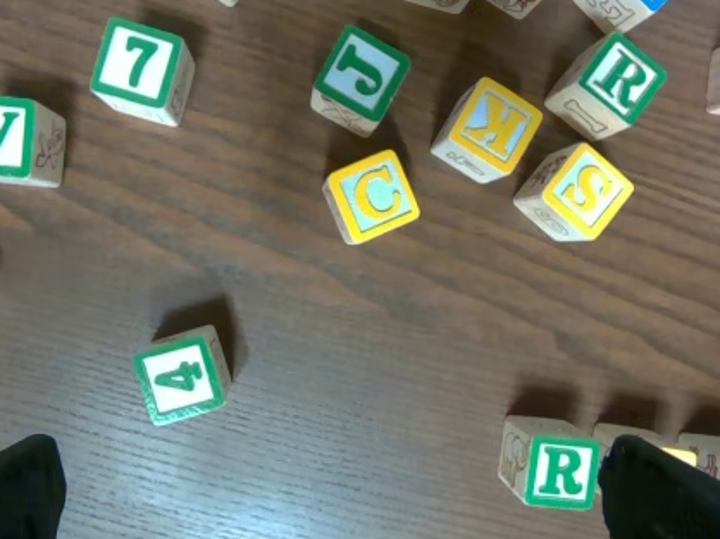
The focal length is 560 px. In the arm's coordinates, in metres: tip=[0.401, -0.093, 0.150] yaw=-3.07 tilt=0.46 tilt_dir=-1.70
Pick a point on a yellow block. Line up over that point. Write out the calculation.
Yellow block: at (367, 186)
Going straight down, the gripper lands at: (290, 344)
Error right in the image ≈ 0.029 m
Error up in the image ≈ 0.066 m
Image right, in the arm's axes = (cos(yaw), sin(yaw)) = (cos(-3.07), sin(-3.07)) = (-0.997, -0.072)
Image up, in the arm's axes = (-sin(yaw), cos(yaw)) = (0.072, -0.997)
Move = error right × image right + error up × image up = 0.029 × (-0.997, -0.072) + 0.066 × (0.072, -0.997) = (-0.024, -0.068) m
Target = tip + move = (0.401, -0.093) + (-0.024, -0.068) = (0.377, -0.161) m
Distance to move = √((-0.024)² + (-0.068)²) = 0.072 m
Lined up before the move (within 0.02 m)? 0.072 ≥ 0.02, so no
